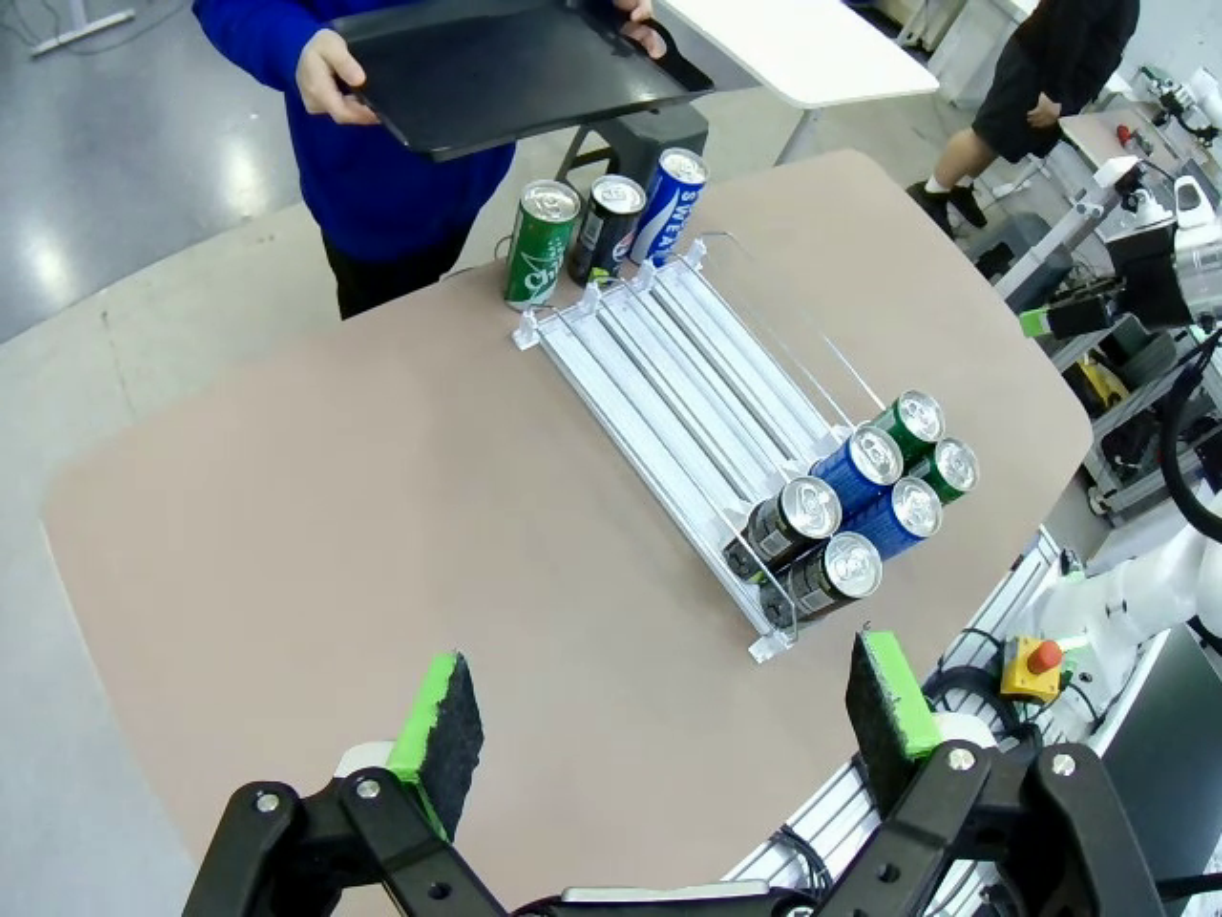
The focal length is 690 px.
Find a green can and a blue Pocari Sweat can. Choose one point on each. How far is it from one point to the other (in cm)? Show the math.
Green can: at (548, 205), depth ≈ 56.2 cm
Blue Pocari Sweat can: at (905, 514), depth ≈ 51.0 cm
Offset across the image ≈ 38.6 cm
Depth offset = 56.2 − 51.0 = 5.2 cm
Distance = √(offset across the image² + depth offset²) = √(38.6² + 5.2²) = 38.9 cm
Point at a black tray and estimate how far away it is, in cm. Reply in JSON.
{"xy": [464, 75], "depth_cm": 61.0}
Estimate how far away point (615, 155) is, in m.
1.720
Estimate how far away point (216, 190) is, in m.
1.678
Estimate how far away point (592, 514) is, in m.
0.599
